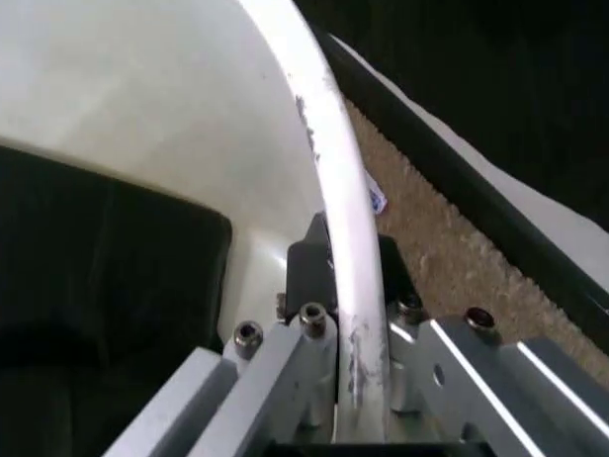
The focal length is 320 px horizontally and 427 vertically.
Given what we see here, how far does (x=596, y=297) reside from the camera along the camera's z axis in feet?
0.850

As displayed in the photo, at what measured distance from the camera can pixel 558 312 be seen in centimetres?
29.2

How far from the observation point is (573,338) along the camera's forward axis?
28.8 centimetres

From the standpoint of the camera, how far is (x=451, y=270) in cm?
32.0
